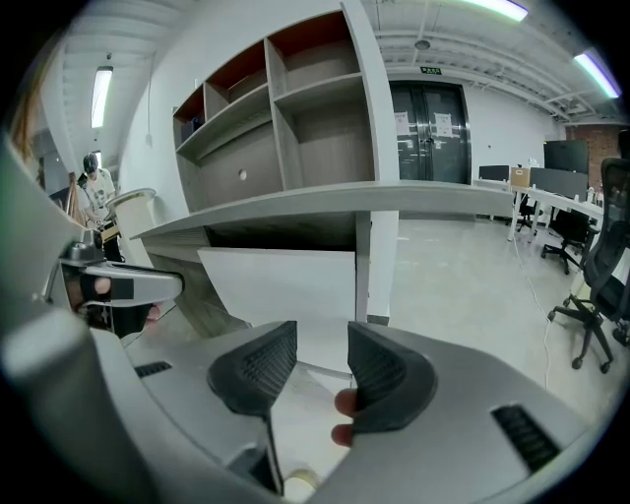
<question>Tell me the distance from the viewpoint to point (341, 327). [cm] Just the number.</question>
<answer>14.9</answer>
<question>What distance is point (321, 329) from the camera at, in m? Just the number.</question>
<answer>0.158</answer>
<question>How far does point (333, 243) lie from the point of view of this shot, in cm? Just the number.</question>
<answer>15.0</answer>
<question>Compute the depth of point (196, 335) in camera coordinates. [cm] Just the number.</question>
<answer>68.7</answer>
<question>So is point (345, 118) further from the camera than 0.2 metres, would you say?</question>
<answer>Yes.</answer>
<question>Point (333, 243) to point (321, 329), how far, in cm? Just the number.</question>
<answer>9.7</answer>
